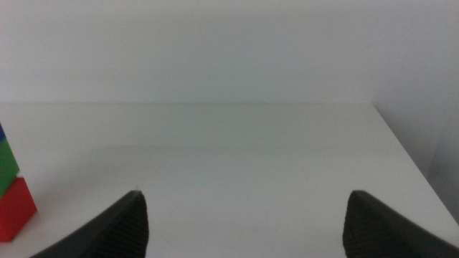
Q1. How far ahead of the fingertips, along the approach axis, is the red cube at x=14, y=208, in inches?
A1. In the gripper's forward direction, the gap from the tips to the red cube at x=14, y=208 measures 7.7 inches.

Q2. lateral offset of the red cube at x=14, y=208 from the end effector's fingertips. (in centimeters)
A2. Seen from the wrist camera, the red cube at x=14, y=208 is offset from the fingertips by 23.7 centimeters left.

